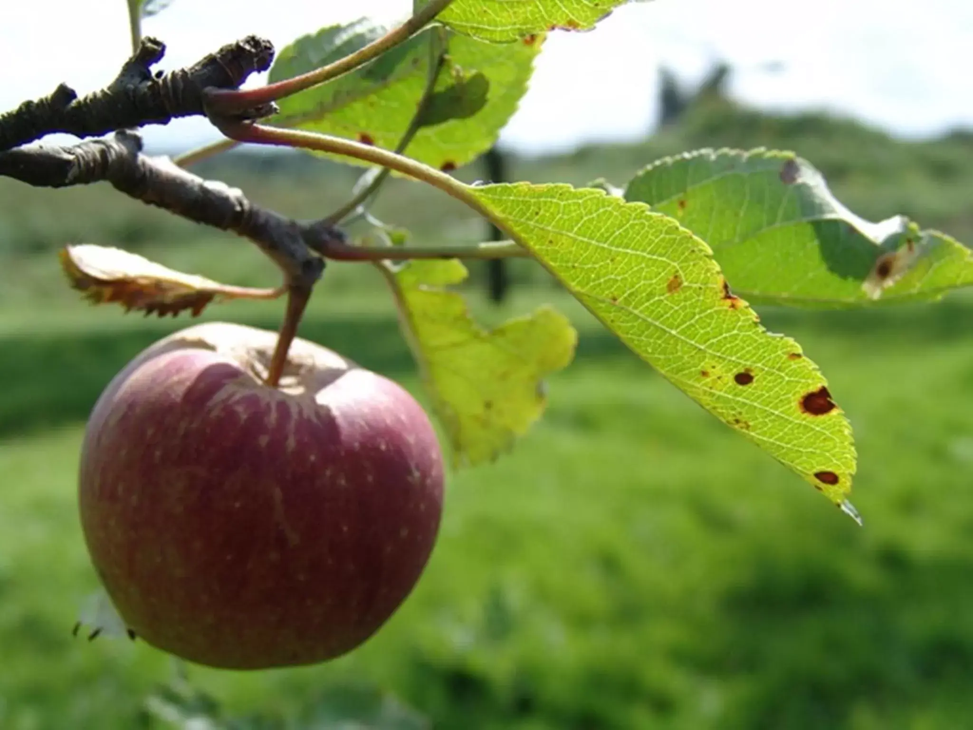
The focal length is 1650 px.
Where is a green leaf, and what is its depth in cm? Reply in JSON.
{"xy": [683, 320], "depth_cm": 27.6}
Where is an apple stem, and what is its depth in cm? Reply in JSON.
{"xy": [288, 331], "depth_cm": 33.3}
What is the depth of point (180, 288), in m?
0.35
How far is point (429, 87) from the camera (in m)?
0.35
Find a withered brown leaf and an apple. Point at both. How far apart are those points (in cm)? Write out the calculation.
Withered brown leaf: at (144, 282), depth: about 34.5 cm
Apple: at (257, 497), depth: about 31.3 cm
Gap across the image: about 5.1 cm
Depth gap = 34.5 - 31.3 = 3.2 cm
Straight-line distance = sqrt(gap across the image^2 + depth gap^2) = sqrt(5.1^2 + 3.2^2) = 6.0 cm
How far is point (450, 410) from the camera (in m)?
0.41
